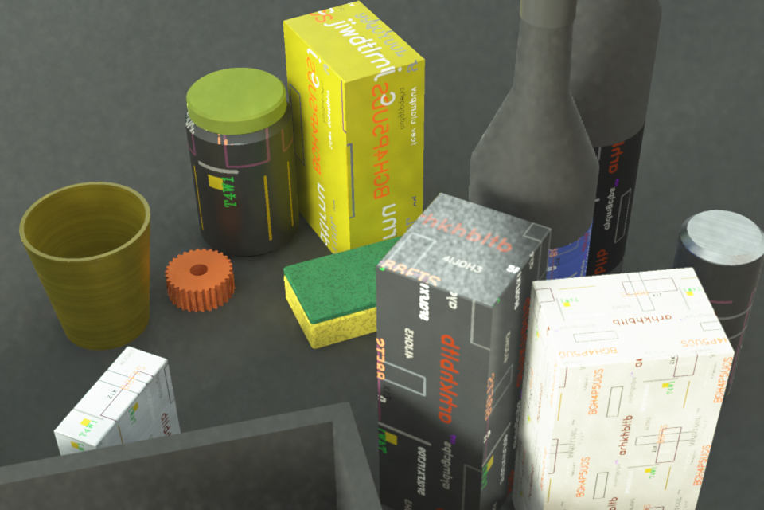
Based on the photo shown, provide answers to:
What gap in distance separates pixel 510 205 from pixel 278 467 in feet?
0.65

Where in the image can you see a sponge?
(336, 293)

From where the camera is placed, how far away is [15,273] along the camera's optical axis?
3.004 ft

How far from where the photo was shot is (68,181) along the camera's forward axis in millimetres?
1008

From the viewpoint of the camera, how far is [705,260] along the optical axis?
28.28 inches

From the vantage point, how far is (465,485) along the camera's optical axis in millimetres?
685

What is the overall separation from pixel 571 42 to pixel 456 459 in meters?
0.24

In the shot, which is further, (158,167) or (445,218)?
(158,167)

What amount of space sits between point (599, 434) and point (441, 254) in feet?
0.41

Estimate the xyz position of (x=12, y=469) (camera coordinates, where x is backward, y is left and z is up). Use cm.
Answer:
(-61.1, 19.1, -11.1)

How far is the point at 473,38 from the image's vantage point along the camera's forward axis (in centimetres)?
118.7

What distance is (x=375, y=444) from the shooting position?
0.78 metres

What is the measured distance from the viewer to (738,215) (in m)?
0.74

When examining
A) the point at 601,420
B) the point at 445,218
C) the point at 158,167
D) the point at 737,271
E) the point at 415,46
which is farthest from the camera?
the point at 415,46

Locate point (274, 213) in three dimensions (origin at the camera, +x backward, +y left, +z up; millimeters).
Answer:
(-904, 82, 31)

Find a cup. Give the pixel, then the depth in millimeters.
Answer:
(99, 284), 799 millimeters

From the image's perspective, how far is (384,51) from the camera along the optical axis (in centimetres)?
82.8

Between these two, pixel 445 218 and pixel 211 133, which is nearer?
pixel 445 218
